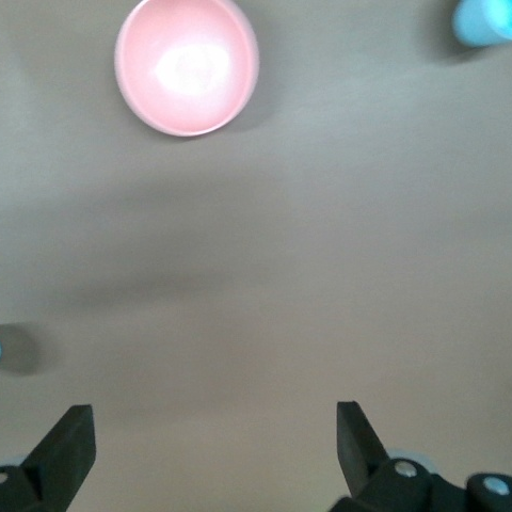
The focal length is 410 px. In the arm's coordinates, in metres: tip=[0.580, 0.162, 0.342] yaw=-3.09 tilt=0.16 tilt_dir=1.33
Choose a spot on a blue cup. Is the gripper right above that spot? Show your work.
Blue cup: pixel (482, 21)
Where the gripper would land: (246, 229)
Gap right in the picture ≈ 0.225 m
Gap up in the picture ≈ 0.210 m
Picture right, in the arm's axes = (cos(yaw), sin(yaw)) = (cos(-3.09), sin(-3.09)) = (-0.999, -0.052)
Picture up, in the arm's axes = (-sin(yaw), cos(yaw)) = (0.052, -0.999)
Move = gap right × picture right + gap up × picture up = 0.225 × (-0.999, -0.052) + 0.210 × (0.052, -0.999) = (-0.214, -0.221) m
Goal = tip + move = (0.580, 0.162) + (-0.214, -0.221) = (0.366, -0.059) m
Distance to move = √((-0.214)² + (-0.221)²) = 0.308 m
Lined up (within 0.02 m)? 0.308 ≥ 0.02, so no
